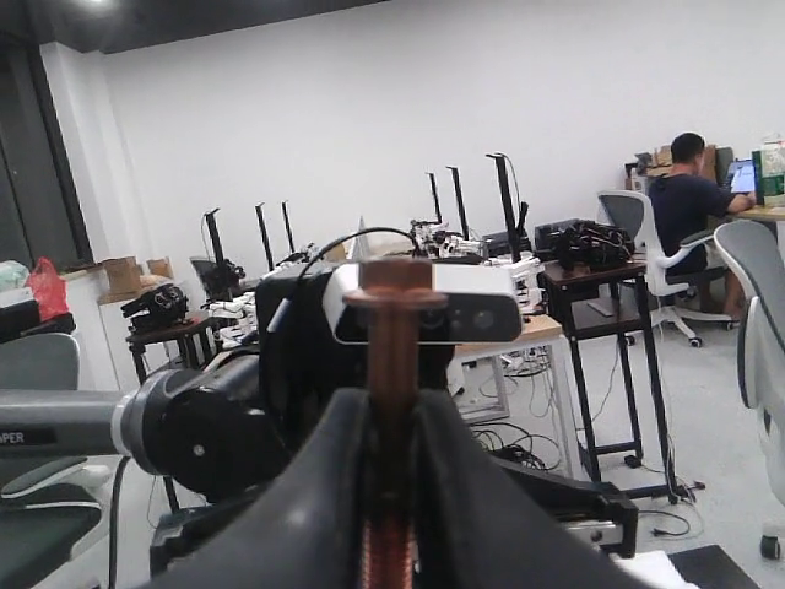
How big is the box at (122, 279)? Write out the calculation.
Real span: about 27.0 cm
Edge pixels: (120, 257), (124, 293)
Span in the image = sqrt((124 - 120)^2 + (293 - 257)^2) = 36 px
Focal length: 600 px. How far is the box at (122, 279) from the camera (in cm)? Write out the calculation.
Distance from the camera = focal length * real span / span in the image = 600 * 27.0 / 36 = 450.0 cm
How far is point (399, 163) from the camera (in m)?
4.93
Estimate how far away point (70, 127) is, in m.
4.69
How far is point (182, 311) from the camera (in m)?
2.69
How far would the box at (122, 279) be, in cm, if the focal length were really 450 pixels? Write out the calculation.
Distance from the camera = focal length * real span / span in the image = 450 * 27.0 / 36 = 337.5 cm
